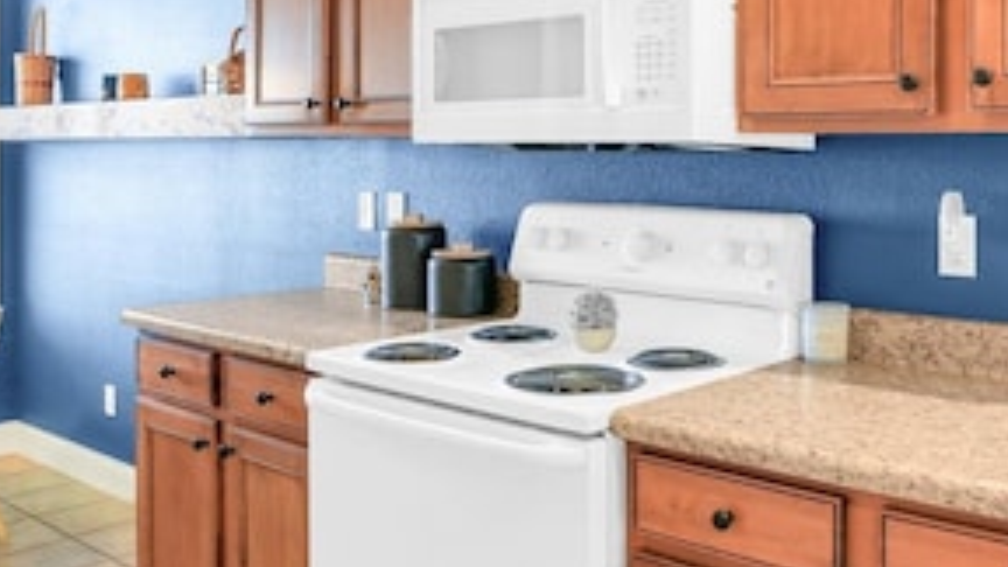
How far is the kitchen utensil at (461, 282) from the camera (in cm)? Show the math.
Edges: (461, 244), (461, 320)
Physical size ≈ 19.2 cm
Size in the image = 320 - 244 = 76 px
Focal length ≈ 1130 px
Depth = focal length * physical size / size in the image = 1130 * 19.2 / 76 = 285.5 cm
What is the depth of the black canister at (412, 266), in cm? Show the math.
Edges: (413, 215), (413, 311)
Physical size ≈ 25.6 cm
Size in the image = 311 - 215 = 96 px
Depth = focal length * physical size / size in the image = 1130 * 25.6 / 96 = 301.3 cm
